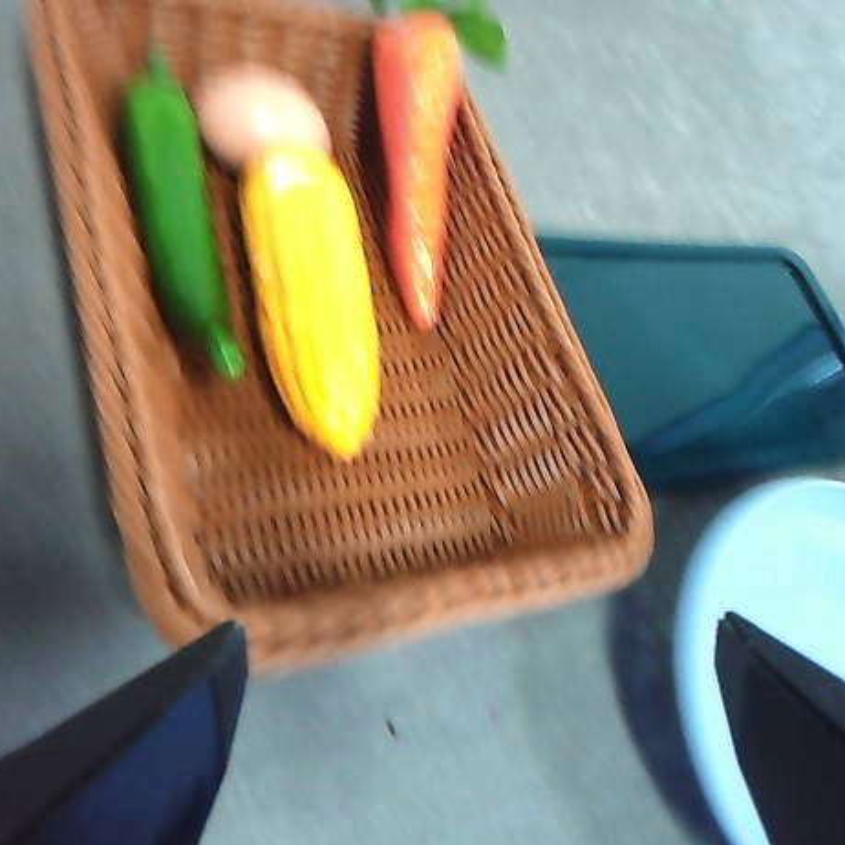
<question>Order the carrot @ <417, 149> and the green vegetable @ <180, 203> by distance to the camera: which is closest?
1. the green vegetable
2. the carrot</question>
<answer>1</answer>
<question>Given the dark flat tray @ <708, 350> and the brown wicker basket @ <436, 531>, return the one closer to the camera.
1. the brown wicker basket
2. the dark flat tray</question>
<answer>1</answer>
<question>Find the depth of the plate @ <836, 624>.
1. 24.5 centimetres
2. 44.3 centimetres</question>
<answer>2</answer>
